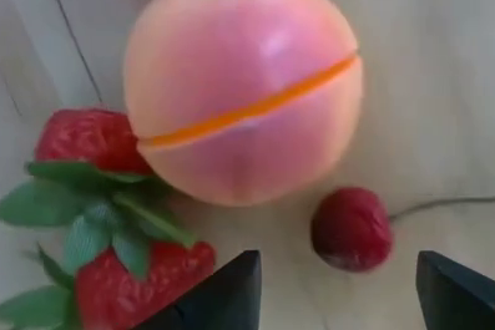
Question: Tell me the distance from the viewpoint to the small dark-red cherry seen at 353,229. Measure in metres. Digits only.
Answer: 0.107

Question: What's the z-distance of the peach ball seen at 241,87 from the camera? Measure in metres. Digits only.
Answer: 0.073

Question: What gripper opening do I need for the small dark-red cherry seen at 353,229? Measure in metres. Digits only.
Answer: 0.021

